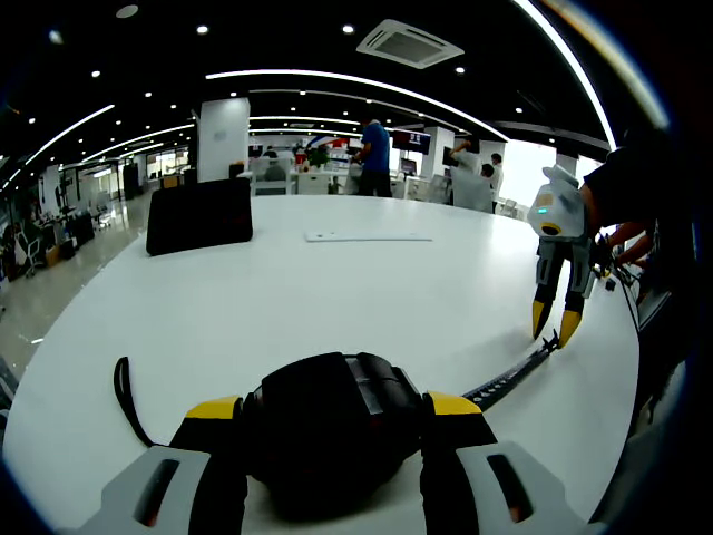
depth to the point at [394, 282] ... 323mm
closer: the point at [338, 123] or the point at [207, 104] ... The point at [207, 104]
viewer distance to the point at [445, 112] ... 3906mm
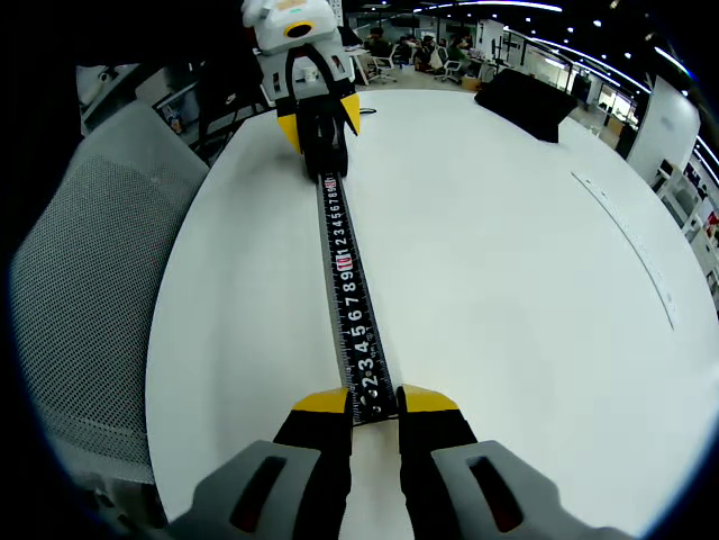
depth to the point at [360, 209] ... 208mm
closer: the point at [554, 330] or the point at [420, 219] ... The point at [554, 330]
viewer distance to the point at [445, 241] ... 183mm
